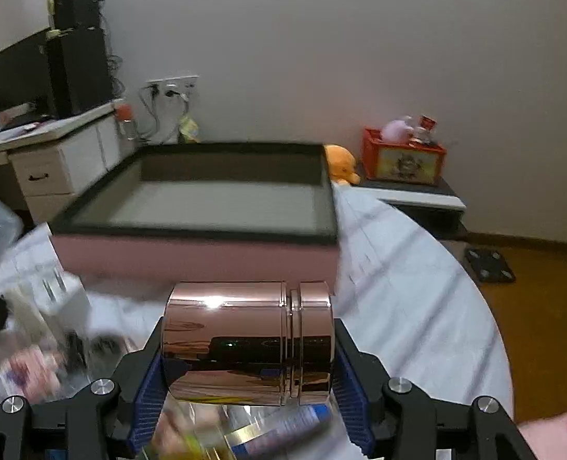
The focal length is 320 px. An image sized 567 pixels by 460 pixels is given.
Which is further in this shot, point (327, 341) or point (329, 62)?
point (329, 62)

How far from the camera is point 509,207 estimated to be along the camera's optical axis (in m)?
1.466

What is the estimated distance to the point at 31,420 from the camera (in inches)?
2.02

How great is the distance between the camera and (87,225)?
10.01 inches

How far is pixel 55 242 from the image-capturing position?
0.860ft

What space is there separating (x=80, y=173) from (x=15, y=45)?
905mm

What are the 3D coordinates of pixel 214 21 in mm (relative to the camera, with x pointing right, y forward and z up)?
(-263, 1125, 888)

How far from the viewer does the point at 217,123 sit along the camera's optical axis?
137.9 centimetres

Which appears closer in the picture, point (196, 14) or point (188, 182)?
point (188, 182)

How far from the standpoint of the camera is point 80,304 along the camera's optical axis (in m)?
0.205

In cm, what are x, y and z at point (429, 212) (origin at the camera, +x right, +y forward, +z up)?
(55.8, 113.0, 6.9)

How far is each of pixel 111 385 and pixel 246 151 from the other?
0.404 metres

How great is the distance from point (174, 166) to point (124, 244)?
0.728 feet

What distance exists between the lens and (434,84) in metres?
1.209

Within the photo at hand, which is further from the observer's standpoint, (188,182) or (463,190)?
(463,190)

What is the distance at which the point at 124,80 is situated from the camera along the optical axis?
1.265 metres

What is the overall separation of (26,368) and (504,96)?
5.856ft
